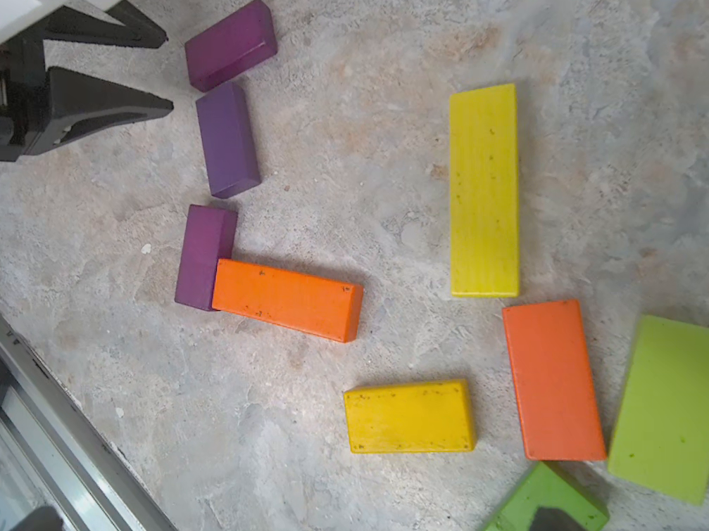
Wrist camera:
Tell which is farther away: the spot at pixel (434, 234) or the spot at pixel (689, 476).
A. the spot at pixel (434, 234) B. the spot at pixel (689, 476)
A.
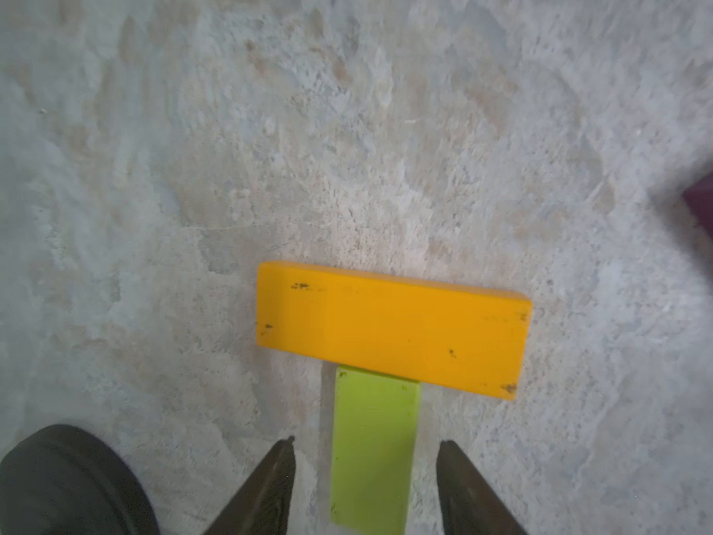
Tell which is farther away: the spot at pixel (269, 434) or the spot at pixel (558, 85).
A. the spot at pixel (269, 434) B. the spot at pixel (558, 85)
A.
